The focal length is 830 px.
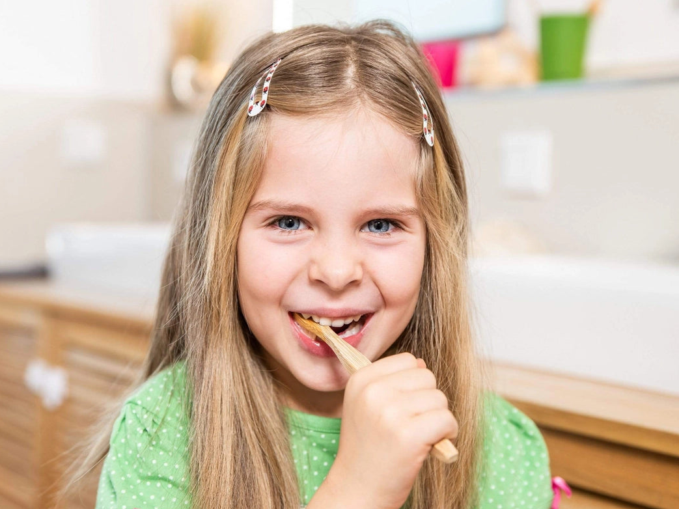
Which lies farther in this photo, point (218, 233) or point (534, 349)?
point (534, 349)

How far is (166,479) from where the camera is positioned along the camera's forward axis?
742mm

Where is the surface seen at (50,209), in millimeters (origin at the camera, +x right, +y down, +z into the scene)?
(-718, -111, 2055)

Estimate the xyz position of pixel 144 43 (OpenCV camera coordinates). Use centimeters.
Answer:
(-51, -55, 216)

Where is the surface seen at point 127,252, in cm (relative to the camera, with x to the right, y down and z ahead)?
(-41, 0, 159)

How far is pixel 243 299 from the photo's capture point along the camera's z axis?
0.75 metres

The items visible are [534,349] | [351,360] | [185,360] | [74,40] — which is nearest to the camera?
[351,360]

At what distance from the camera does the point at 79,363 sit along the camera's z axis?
4.85ft

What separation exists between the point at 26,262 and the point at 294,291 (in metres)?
1.44

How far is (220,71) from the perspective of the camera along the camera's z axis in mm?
2090

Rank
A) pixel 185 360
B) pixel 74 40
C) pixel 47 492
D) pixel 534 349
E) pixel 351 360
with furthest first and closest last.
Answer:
1. pixel 74 40
2. pixel 47 492
3. pixel 534 349
4. pixel 185 360
5. pixel 351 360

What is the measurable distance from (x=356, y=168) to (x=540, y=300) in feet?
1.35

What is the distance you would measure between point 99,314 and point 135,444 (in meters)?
0.67

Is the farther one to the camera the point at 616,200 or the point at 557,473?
the point at 616,200

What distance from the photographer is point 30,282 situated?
1.82 metres

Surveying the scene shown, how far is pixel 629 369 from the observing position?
0.92m

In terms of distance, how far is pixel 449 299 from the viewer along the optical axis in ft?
2.67

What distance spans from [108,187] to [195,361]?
1.48 m

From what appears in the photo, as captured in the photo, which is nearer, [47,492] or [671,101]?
[671,101]

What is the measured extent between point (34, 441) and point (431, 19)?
116 centimetres

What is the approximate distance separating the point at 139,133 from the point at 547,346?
1502mm

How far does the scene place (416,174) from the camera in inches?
29.2

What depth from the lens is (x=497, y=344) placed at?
1054 millimetres
